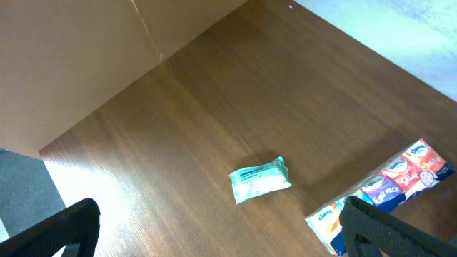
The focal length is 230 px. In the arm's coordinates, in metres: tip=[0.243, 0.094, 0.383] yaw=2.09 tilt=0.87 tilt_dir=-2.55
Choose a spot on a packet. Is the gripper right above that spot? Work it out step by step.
Packet: pixel (258, 180)
Spot straight below the gripper: (245, 226)
Offset right in the image ≈ 0.026 m
Offset up in the image ≈ 0.080 m
Image right, in the arm's axes = (cos(yaw), sin(yaw)) = (cos(2.09), sin(2.09)) = (-0.496, 0.868)
Image up, in the arm's axes = (-sin(yaw), cos(yaw)) = (-0.868, -0.496)
Move = offset right × image right + offset up × image up = 0.026 × (-0.496, 0.868) + 0.080 × (-0.868, -0.496) = (-0.082, -0.017) m
Target = tip + move = (0.243, 0.094) + (-0.082, -0.017) = (0.161, 0.077) m
Length of the move = √((-0.082)² + (-0.017)²) = 0.084 m
Lined up (within 0.02 m)? 0.084 ≥ 0.02, so no
